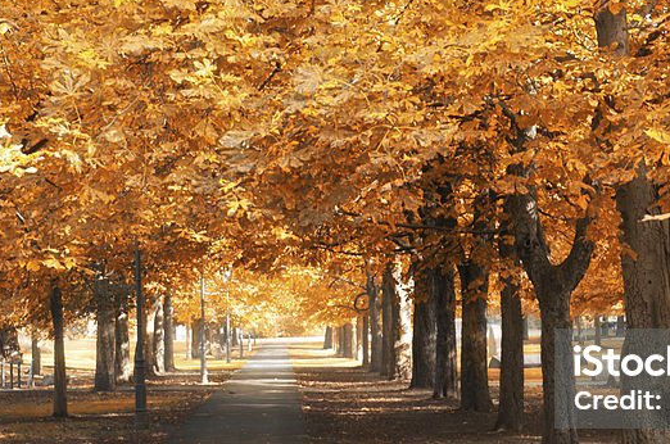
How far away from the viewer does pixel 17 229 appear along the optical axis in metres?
23.3

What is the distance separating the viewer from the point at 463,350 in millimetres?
29915

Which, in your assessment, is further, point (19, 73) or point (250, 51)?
point (19, 73)

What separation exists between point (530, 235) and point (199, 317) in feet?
173

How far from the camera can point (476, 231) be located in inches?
842

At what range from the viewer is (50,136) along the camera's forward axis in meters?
19.3

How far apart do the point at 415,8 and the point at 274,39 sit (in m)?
1.58

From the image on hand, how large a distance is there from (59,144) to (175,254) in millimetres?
12510

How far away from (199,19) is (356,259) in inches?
863

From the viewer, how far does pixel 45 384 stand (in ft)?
190

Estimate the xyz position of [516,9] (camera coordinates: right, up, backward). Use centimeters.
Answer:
(170, 199, -1263)

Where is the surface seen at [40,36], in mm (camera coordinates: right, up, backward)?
(-3132, 1978, -14738)

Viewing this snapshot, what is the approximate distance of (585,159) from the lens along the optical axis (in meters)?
14.6

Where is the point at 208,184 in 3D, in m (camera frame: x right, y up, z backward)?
(-1.32, 0.40, -14.41)

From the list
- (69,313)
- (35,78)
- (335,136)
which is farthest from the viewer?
(69,313)

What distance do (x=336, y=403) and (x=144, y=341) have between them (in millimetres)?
8135

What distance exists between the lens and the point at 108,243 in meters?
30.4

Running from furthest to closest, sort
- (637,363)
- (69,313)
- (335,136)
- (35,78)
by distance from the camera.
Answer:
(69,313) → (35,78) → (637,363) → (335,136)

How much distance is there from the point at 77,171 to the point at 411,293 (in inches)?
918

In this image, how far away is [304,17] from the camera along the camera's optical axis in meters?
14.3

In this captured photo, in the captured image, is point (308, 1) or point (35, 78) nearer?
point (308, 1)

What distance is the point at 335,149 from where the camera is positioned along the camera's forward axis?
1374 cm
